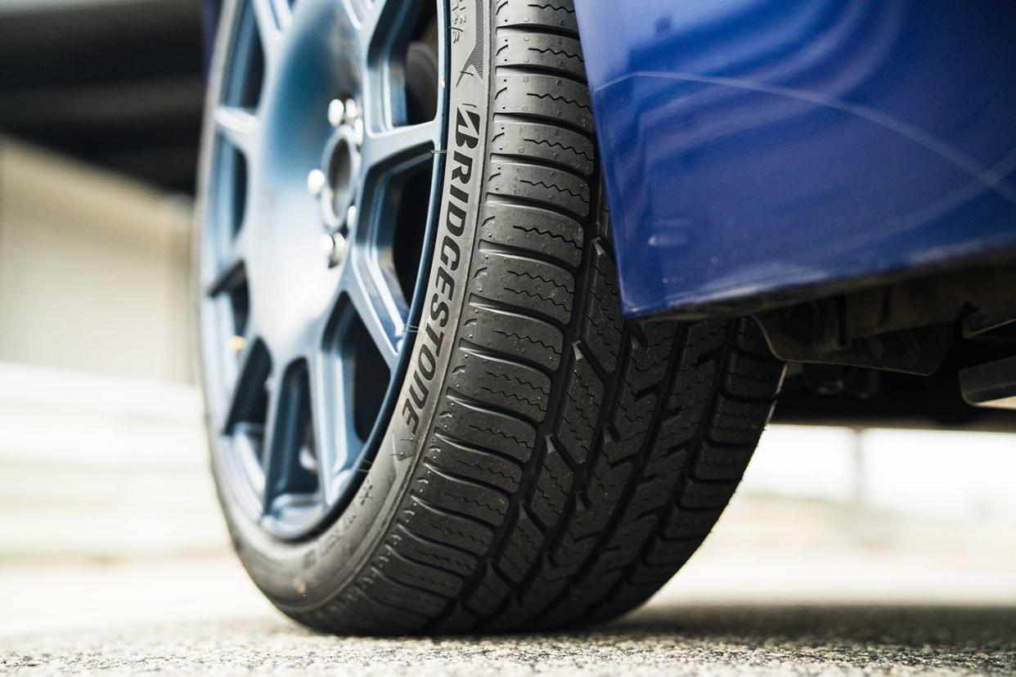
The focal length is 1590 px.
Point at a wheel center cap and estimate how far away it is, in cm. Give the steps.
Pixel: (339, 177)
Opposite edges: (334, 230), (344, 125)
Apparent span = sqrt((344 - 334)**2 + (230 - 125)**2) = 105 px
True span ~ 7.0 cm
Depth = focal length * true span / apparent span = 1590 * 7.0 / 105 = 106.0 cm
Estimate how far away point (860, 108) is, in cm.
74.9
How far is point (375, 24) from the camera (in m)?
0.99
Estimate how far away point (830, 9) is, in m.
0.76
